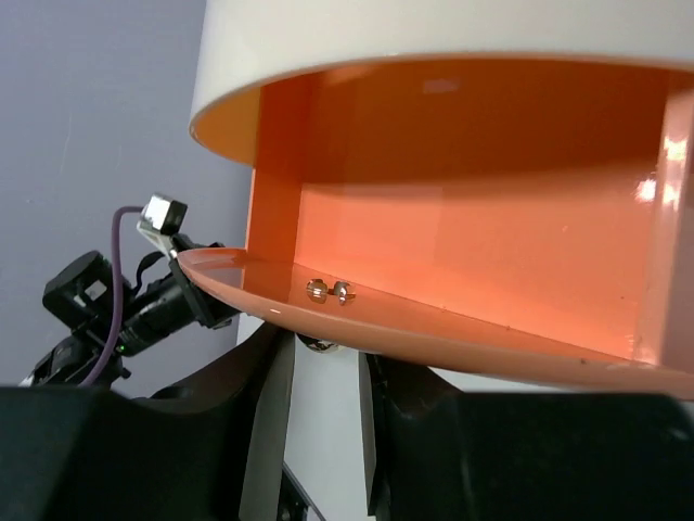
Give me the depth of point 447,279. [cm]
Approximately 14.4 cm
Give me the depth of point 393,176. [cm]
Approximately 16.9 cm
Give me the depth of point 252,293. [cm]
Approximately 8.7 cm
